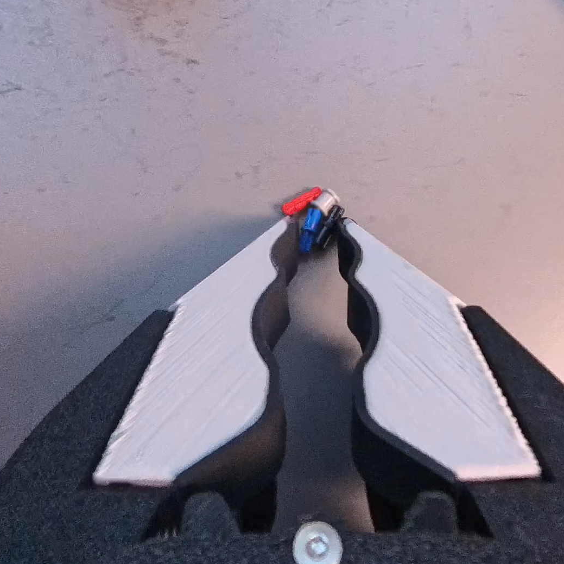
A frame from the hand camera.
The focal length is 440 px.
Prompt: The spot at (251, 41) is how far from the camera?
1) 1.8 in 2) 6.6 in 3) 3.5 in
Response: 2) 6.6 in

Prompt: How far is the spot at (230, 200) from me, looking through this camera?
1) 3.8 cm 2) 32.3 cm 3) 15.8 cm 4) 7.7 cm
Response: 3) 15.8 cm

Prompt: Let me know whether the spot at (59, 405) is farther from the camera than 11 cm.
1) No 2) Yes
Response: 1) No

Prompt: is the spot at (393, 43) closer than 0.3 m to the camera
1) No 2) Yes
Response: 2) Yes

